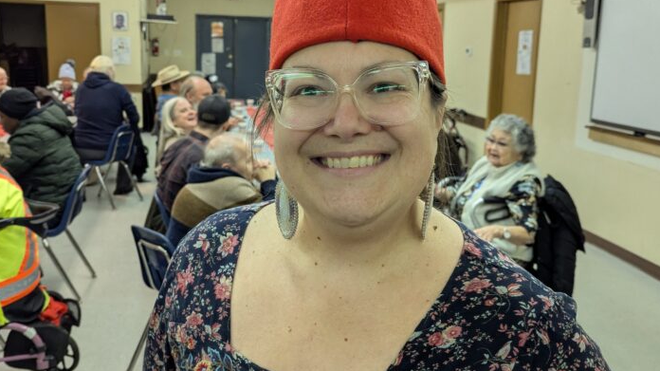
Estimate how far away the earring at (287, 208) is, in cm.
65.5
